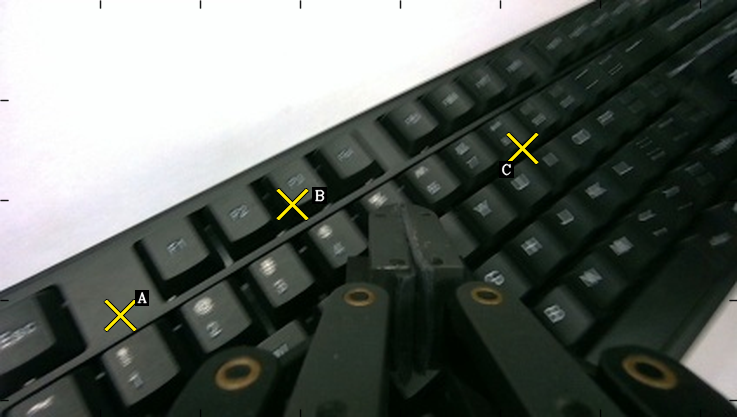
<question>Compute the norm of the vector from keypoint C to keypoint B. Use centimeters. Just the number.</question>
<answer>8.7</answer>
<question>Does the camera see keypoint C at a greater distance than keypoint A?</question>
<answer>Yes</answer>
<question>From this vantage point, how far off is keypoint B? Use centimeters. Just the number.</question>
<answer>11.1</answer>
